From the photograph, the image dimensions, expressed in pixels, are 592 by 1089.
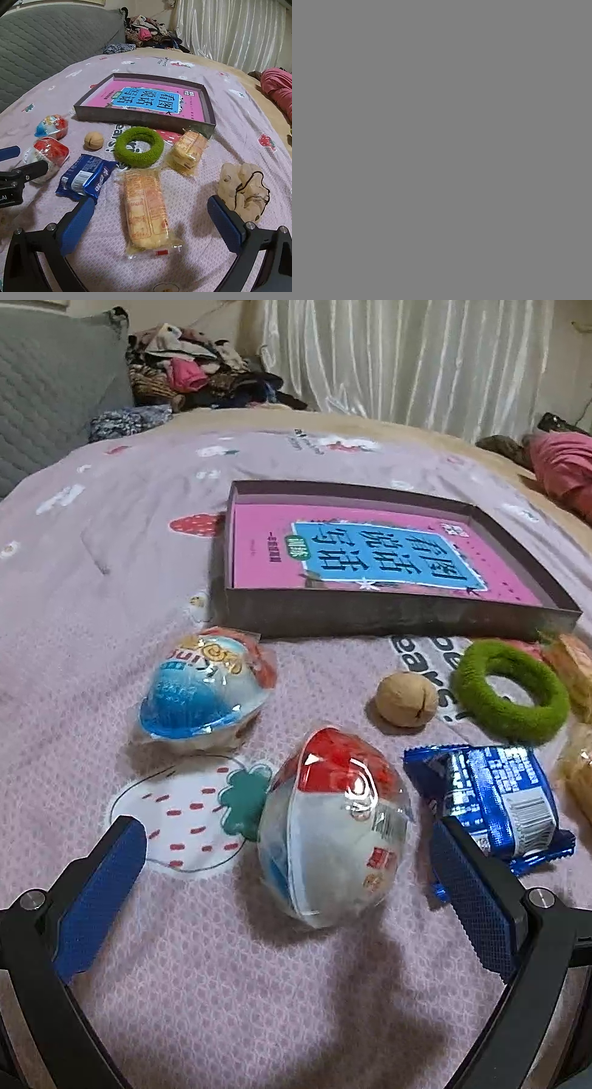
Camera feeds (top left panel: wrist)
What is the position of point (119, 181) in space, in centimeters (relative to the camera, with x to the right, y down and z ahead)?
(-3.4, 4.6, 17.3)

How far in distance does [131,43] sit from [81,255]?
1917 mm

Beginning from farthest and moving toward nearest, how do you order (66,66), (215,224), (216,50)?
(216,50)
(66,66)
(215,224)

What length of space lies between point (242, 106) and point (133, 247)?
0.493 m

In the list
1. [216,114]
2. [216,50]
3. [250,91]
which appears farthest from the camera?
[216,50]

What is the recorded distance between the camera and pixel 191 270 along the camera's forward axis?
9.4cm

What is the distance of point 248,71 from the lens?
6.115 feet

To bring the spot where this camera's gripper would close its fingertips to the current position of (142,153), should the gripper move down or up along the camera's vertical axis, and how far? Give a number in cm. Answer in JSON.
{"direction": "up", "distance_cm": 3.6}

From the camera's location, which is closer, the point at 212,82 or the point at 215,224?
the point at 215,224

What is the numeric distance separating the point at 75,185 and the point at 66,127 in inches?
5.85

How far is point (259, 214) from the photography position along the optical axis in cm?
11.0

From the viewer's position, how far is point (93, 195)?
0.140 metres

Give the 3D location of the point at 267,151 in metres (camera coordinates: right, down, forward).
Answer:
(0.281, 0.006, 0.225)

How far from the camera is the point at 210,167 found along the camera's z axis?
195mm

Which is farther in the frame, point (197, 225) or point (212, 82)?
point (212, 82)

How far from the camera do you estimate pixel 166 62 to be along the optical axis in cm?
66.6

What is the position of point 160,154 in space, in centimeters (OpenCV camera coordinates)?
(2.0, 1.2, 19.5)

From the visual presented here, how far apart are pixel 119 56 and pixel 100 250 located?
950mm

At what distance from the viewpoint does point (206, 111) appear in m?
0.309

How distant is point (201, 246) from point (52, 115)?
0.313 m

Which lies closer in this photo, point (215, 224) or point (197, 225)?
point (215, 224)

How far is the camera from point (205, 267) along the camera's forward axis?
9.5 cm

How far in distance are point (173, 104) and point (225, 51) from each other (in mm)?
2547

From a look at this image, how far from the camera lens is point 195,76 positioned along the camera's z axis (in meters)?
0.505

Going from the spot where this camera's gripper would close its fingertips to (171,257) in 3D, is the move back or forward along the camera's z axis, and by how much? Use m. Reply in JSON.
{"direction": "back", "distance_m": 0.019}

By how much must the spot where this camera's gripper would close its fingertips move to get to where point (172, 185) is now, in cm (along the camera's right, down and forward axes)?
(2.7, 0.4, 4.3)

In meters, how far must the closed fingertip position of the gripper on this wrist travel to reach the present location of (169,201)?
0.039
